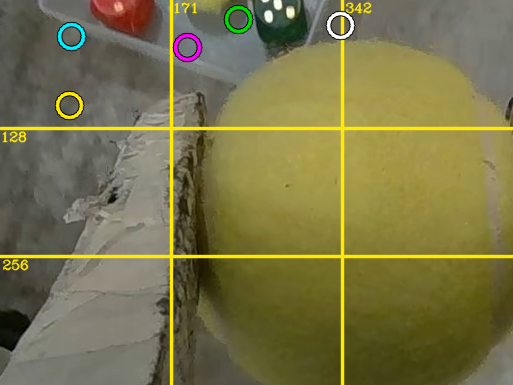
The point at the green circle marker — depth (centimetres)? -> 69.2 cm
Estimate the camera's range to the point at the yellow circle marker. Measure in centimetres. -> 70.6 cm
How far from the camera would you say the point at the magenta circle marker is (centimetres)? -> 69.6 cm
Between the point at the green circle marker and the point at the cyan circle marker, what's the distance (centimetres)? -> 18.6 cm
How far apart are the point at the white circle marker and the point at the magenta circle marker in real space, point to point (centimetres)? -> 16.6 cm
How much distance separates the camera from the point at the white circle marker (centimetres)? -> 67.6 cm
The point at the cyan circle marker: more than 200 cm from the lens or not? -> no
